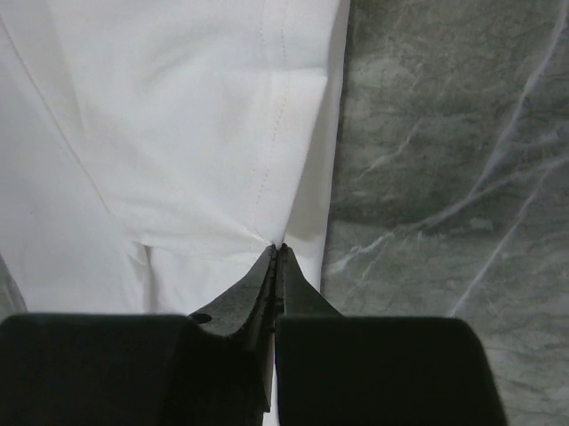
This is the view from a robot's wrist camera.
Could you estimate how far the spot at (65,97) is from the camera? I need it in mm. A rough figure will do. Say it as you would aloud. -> One hundred seventy-one millimetres
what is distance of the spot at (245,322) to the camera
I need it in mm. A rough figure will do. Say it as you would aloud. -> Seventy-one millimetres
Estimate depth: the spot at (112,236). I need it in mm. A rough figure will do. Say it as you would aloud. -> Two hundred seven millimetres
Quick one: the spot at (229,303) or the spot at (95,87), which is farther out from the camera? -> The spot at (95,87)
